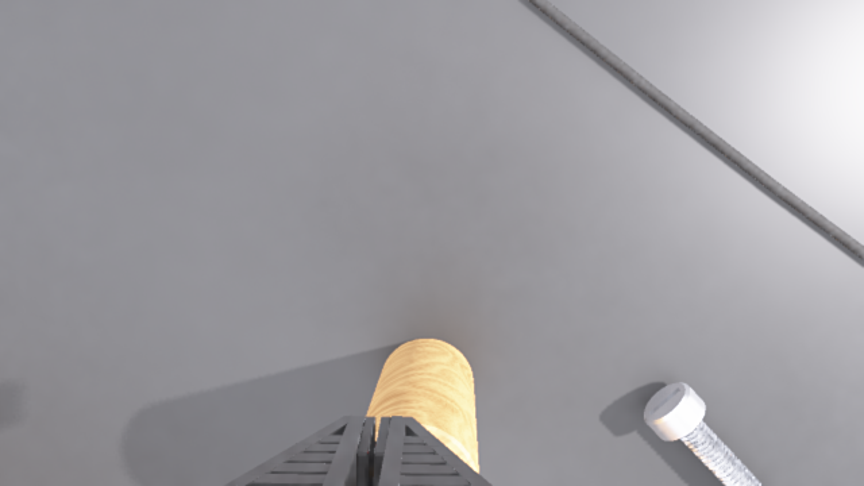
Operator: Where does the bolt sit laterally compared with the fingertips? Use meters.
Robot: 0.111 m to the right.
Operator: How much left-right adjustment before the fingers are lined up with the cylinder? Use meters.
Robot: 0.012 m to the right.
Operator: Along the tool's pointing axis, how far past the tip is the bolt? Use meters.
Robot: 0.106 m.
